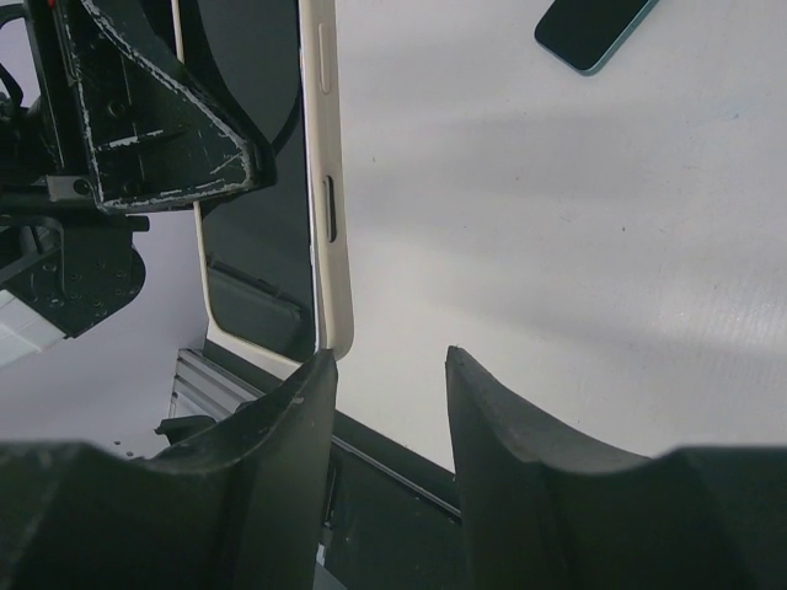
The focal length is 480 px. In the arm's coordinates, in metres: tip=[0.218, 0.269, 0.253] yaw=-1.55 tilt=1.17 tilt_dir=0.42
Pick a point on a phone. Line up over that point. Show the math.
Phone: at (583, 31)
Where the gripper would land: (630, 361)
Error right in the picture ~ -0.013 m
Error up in the picture ~ 0.245 m
Picture right, in the arm's axes = (cos(yaw), sin(yaw)) = (cos(-1.55), sin(-1.55)) = (0.021, -1.000)
Picture up, in the arm's axes = (-sin(yaw), cos(yaw)) = (1.000, 0.021)
Move = error right * picture right + error up * picture up = -0.013 * (0.021, -1.000) + 0.245 * (1.000, 0.021) = (0.245, 0.018) m
New position = tip + move = (0.218, 0.269) + (0.245, 0.018) = (0.463, 0.287) m
Distance to move = sqrt(0.245**2 + 0.018**2) = 0.246 m
Lined up before moving (within 0.02 m)? 0.246 >= 0.02, so no
